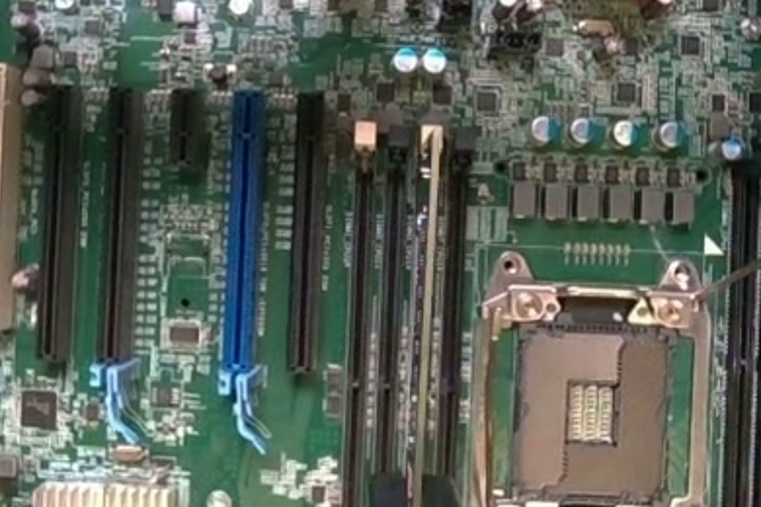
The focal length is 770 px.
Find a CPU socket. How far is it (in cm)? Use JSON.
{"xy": [590, 408], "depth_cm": 25.1}
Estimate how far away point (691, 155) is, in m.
0.25
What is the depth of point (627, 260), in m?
0.25
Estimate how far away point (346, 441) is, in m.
0.25
